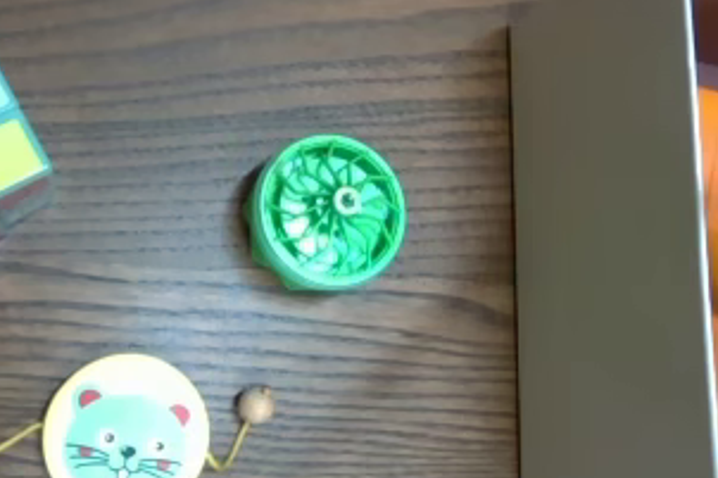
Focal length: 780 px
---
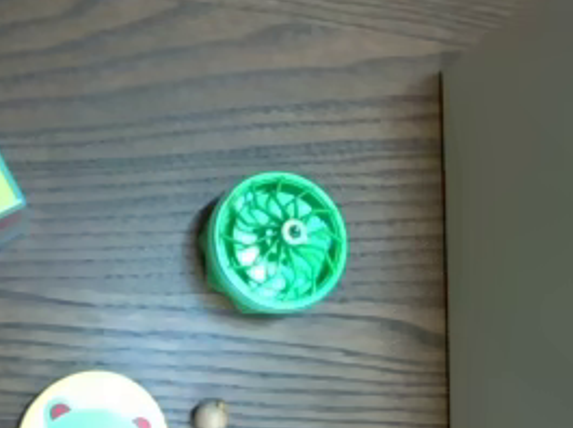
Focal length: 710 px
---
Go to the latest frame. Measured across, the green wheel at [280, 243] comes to 53 millimetres.
